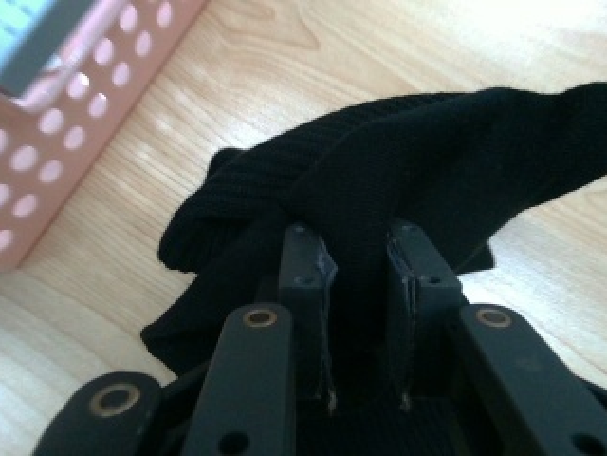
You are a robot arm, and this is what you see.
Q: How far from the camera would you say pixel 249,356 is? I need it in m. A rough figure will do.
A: Roughly 0.06 m.
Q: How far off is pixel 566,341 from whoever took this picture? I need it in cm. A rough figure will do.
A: Looks like 17 cm.
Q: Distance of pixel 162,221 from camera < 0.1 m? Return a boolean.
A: False
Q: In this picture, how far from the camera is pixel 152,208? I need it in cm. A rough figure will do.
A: Roughly 17 cm.
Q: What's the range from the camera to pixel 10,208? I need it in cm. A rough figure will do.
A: Looks like 14 cm.
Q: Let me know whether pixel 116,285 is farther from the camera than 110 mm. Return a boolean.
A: True
